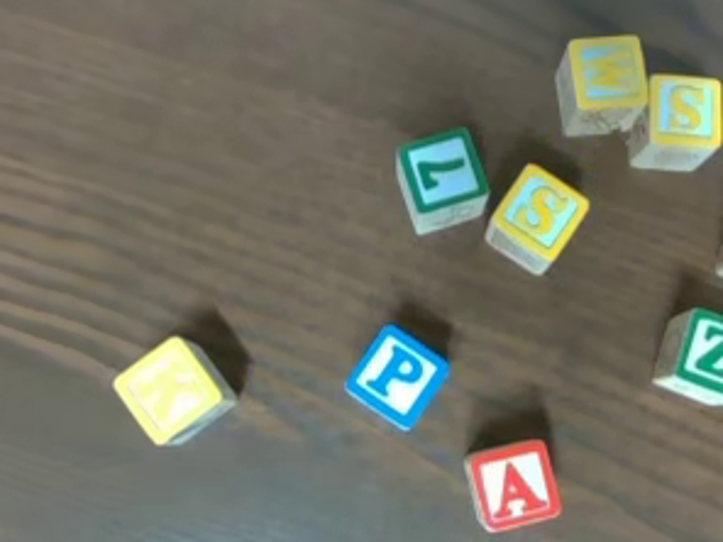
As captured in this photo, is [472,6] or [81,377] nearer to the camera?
[81,377]

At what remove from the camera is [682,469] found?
315mm

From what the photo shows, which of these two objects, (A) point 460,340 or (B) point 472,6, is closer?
(A) point 460,340

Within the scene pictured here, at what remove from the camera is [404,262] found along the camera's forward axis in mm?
341

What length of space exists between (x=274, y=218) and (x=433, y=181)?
0.074 metres

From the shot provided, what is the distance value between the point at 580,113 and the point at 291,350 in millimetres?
154

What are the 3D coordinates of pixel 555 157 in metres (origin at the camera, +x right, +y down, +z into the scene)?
(0.086, -0.050, 0.347)

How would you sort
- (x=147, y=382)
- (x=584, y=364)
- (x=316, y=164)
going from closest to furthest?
(x=147, y=382), (x=584, y=364), (x=316, y=164)

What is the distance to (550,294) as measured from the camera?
0.334 metres

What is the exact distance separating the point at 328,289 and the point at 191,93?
10.5cm

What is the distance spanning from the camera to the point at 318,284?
34.0 cm

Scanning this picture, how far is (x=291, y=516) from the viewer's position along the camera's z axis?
0.320 meters

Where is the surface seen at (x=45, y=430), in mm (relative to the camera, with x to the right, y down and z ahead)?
(-127, 65, 333)

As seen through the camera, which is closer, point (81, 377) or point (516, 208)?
point (516, 208)

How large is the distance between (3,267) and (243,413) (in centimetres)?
11.7

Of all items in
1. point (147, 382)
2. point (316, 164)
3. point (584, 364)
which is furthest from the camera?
point (316, 164)

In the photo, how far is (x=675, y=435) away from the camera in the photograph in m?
0.318

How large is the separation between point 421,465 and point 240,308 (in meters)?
0.100

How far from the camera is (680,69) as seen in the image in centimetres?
35.3

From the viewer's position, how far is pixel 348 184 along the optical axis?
0.349 meters

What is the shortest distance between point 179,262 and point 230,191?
3.7 cm

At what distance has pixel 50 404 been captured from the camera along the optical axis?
336mm

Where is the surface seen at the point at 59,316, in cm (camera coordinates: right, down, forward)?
(-12.3, 1.9, 34.3)
